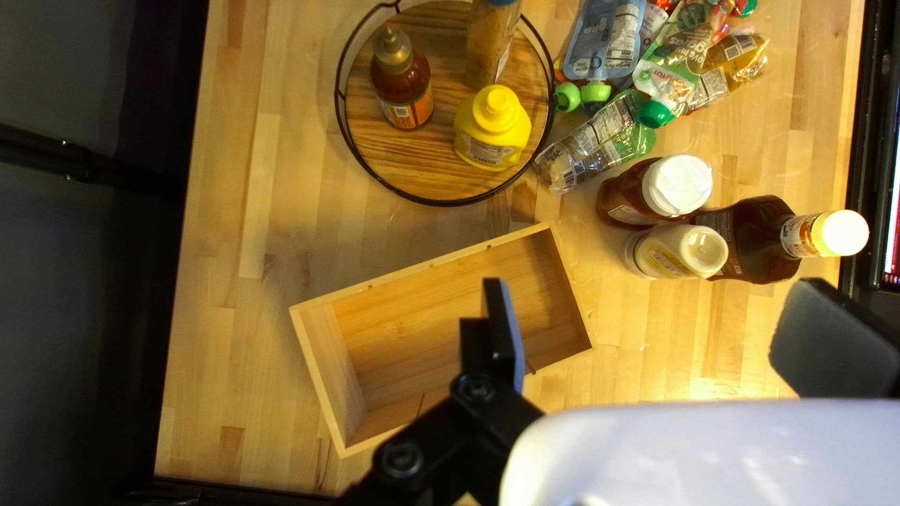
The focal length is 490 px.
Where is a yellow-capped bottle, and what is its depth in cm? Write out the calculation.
Location: (492, 123)
Edge pixels: (455, 114), (528, 139)
Apparent size = sqrt((528 - 455)**2 + (139 - 114)**2) = 77 px
True size ~ 6.9 cm
Depth = focal length * true size / apparent size = 490 * 6.9 / 77 = 43.9 cm
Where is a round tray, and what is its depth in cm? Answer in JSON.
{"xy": [408, 159], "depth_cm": 55.2}
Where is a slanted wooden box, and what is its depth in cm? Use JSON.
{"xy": [379, 327], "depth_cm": 56.2}
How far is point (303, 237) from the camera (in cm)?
57.8
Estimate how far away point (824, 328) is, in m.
0.132
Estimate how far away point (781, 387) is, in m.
0.563
